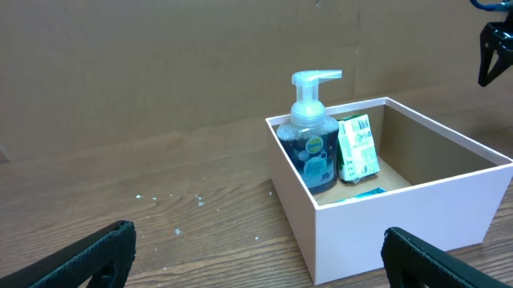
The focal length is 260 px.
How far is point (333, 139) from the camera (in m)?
0.33
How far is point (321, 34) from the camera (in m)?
0.57
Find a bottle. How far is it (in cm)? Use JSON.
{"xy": [307, 133], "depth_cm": 31.5}
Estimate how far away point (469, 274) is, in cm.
6.1
